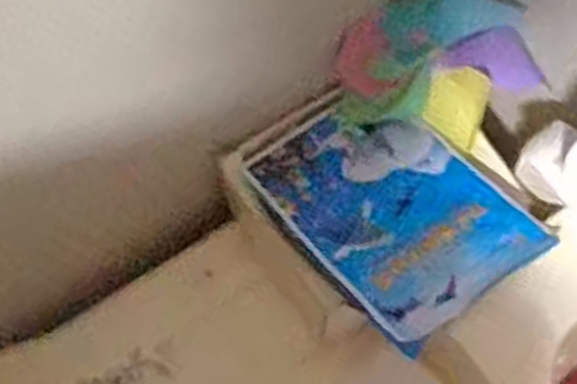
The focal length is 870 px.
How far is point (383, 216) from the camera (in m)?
0.641
